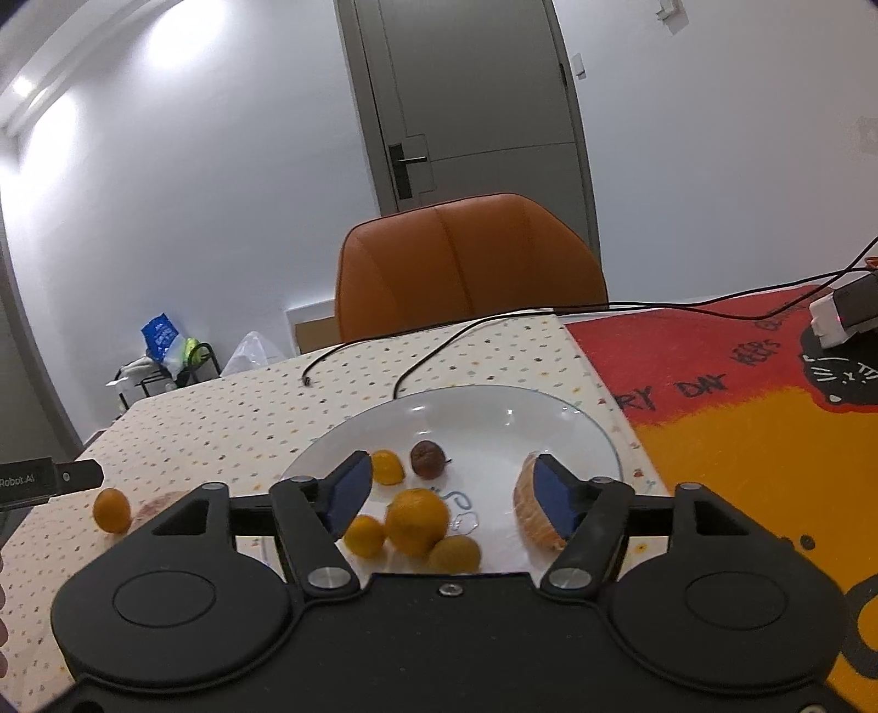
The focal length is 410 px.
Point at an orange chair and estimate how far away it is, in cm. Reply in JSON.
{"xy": [467, 264], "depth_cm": 70.8}
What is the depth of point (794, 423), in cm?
23.5
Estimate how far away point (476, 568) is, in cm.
18.5
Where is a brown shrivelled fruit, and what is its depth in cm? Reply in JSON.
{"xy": [428, 458], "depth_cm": 26.5}
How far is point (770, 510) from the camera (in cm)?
17.9
